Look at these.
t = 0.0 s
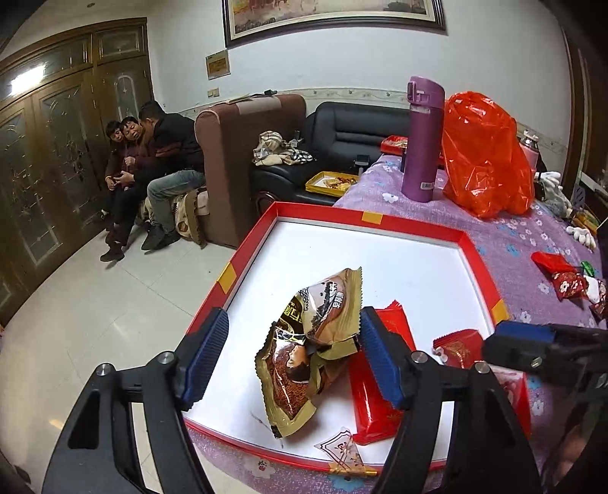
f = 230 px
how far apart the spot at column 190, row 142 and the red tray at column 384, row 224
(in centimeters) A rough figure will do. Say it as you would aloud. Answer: One hundred forty-six centimetres
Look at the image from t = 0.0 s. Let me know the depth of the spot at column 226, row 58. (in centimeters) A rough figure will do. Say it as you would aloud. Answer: One hundred sixty-four centimetres
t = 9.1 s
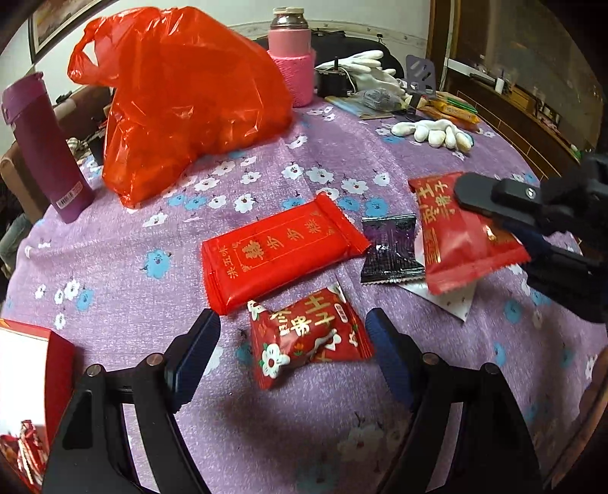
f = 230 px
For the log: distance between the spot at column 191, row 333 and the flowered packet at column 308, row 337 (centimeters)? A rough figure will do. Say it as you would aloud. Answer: Five centimetres
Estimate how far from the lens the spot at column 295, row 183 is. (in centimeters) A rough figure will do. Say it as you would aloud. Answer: Twenty-one centimetres
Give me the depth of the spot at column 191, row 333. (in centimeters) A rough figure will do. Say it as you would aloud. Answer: Nine centimetres
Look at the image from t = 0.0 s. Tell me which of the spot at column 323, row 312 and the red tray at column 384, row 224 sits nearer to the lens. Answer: The spot at column 323, row 312
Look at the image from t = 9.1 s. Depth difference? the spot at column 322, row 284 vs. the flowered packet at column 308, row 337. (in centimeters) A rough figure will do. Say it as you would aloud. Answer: Five centimetres
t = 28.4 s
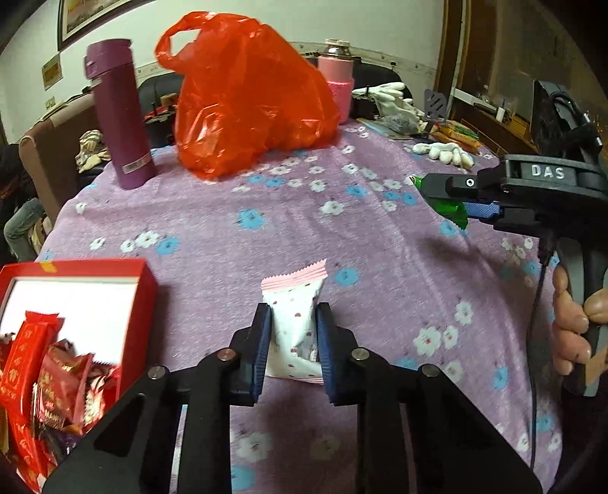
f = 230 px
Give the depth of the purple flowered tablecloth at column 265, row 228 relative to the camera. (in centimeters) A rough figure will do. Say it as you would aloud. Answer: Twenty-two centimetres
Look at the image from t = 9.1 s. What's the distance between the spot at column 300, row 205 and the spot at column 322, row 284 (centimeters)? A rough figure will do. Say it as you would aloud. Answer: Six centimetres
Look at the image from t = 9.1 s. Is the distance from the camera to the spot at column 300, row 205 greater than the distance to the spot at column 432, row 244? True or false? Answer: True
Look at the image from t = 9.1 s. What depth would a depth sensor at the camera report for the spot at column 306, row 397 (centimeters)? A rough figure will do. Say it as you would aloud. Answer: Eleven centimetres
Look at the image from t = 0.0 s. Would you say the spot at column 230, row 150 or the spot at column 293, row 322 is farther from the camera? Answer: The spot at column 230, row 150
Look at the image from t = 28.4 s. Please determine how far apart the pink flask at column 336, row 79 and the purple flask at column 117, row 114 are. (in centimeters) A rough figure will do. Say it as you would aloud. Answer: Thirty-seven centimetres
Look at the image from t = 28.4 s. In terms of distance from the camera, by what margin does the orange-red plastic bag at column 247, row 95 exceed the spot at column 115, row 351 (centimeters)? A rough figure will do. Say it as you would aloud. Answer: Twelve centimetres
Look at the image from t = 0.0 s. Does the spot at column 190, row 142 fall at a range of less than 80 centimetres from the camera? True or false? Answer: False
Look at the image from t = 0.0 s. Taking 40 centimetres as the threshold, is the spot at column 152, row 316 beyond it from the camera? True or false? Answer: True
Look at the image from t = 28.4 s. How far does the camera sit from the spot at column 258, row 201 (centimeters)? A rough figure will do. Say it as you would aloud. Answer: Twenty-four centimetres
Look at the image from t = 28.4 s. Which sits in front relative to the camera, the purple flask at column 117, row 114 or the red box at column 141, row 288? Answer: The red box
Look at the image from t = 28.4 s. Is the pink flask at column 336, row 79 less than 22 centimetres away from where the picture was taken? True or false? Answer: False
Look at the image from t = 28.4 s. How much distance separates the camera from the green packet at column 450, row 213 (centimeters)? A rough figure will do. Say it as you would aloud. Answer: Fourteen centimetres
